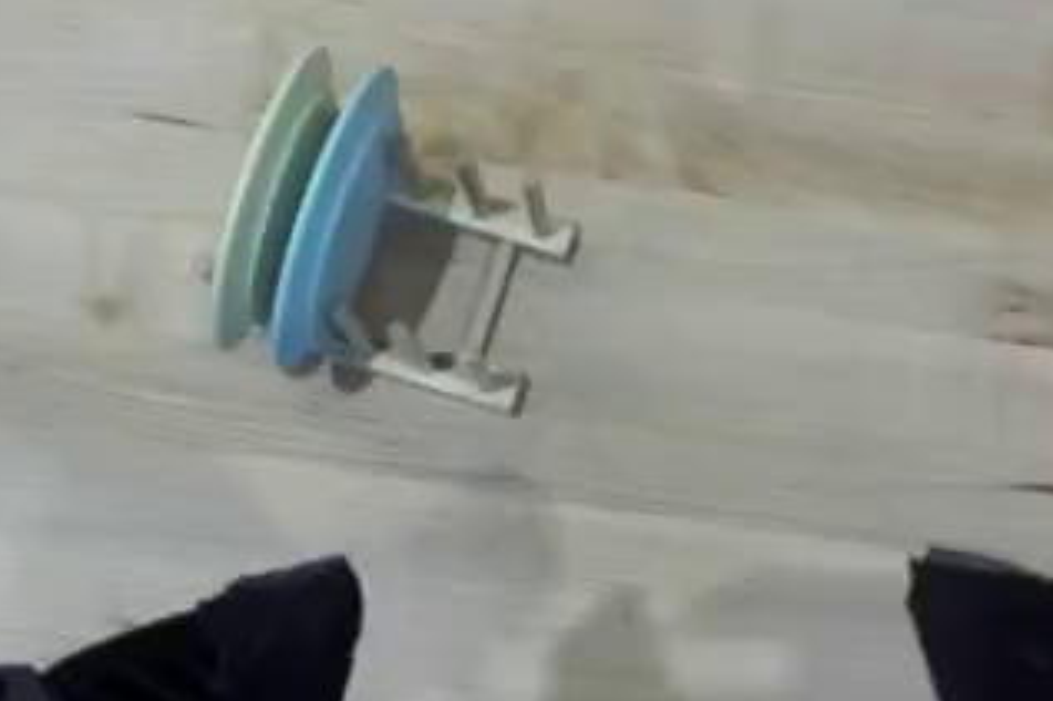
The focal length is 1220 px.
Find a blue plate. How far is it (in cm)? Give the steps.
Position in the image: (350, 184)
Edge pixels: (291, 365), (388, 72)
Size in the image = √((388 - 291)² + (365 - 72)²) = 309 px
Physical size ≈ 10.7 cm
Distance = focal length · physical size / size in the image = 1220 · 10.7 / 309 = 42.2 cm
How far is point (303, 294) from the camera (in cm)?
40.6
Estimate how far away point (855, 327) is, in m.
0.51
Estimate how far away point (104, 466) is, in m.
0.50
